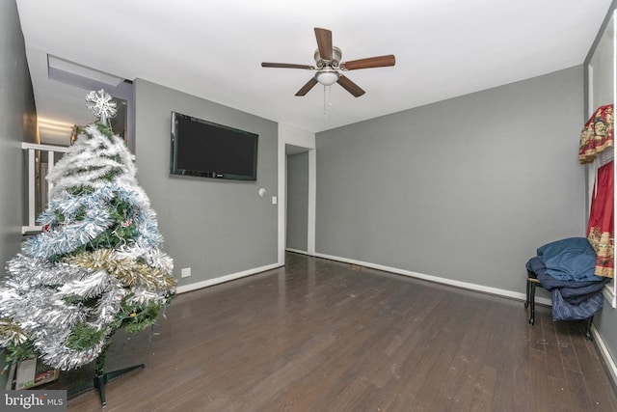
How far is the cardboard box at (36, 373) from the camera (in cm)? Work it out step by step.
Edge pixels: (13, 380), (59, 372)
Real size ≈ 27.1 cm
Apparent size = √((59 - 13)² + (380 - 372)²) = 47 px
Focal length ≈ 250 px
Depth = focal length × real size / apparent size = 250 × 27.1 / 47 = 144.1 cm
